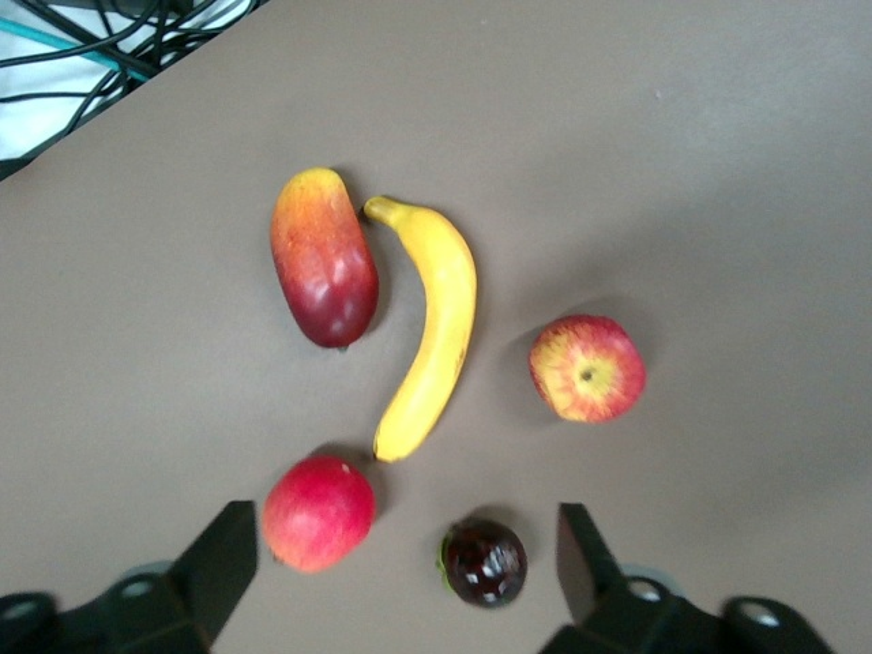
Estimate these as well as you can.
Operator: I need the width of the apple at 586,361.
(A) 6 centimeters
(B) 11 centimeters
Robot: (A)
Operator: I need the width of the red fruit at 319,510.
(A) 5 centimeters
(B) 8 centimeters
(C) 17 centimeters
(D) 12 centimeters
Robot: (B)
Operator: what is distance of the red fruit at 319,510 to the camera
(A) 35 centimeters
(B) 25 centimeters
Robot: (A)
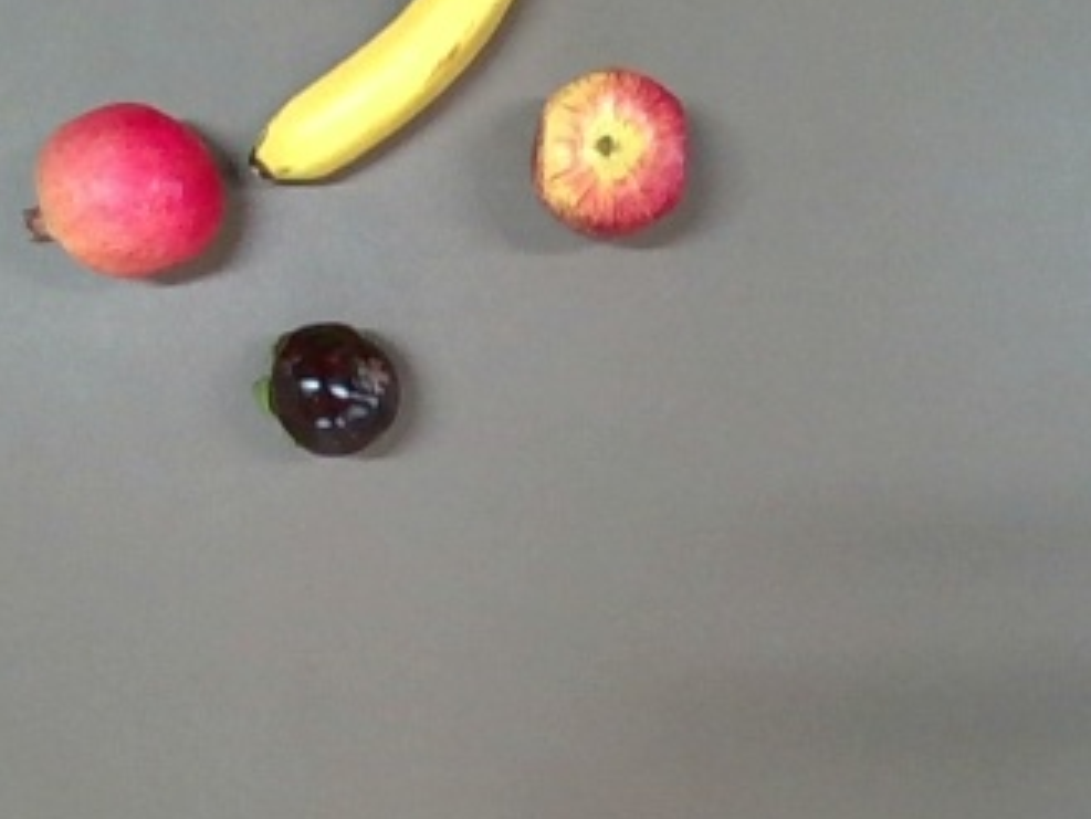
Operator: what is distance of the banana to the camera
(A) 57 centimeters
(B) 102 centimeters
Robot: (A)
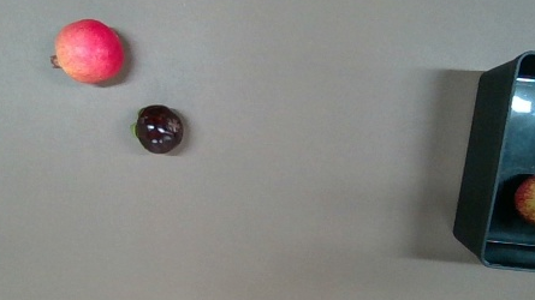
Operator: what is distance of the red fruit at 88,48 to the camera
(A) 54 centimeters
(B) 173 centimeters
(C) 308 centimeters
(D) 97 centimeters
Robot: (A)
